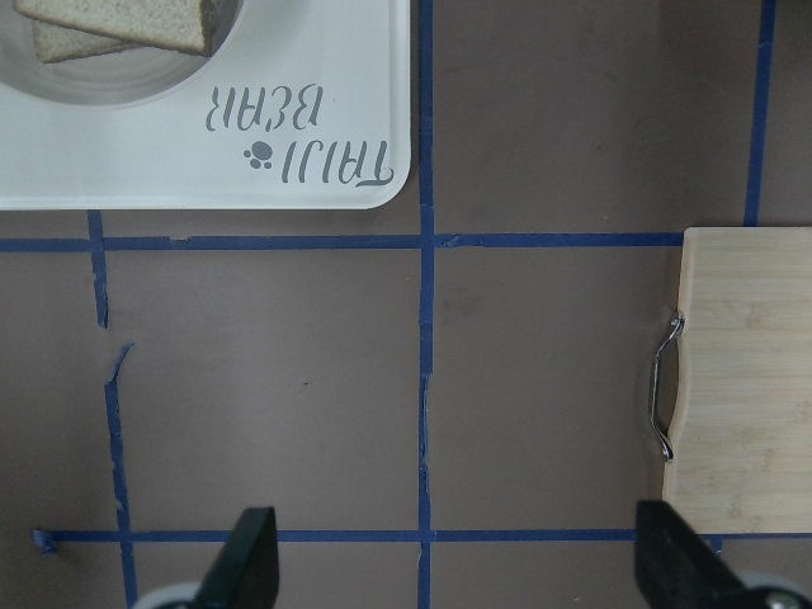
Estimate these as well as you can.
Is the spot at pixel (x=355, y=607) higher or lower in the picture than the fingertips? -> lower
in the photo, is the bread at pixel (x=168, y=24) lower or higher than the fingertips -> higher
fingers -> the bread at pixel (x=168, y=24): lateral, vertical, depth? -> 16.6 cm to the left; 21.1 cm up; 23.8 cm forward
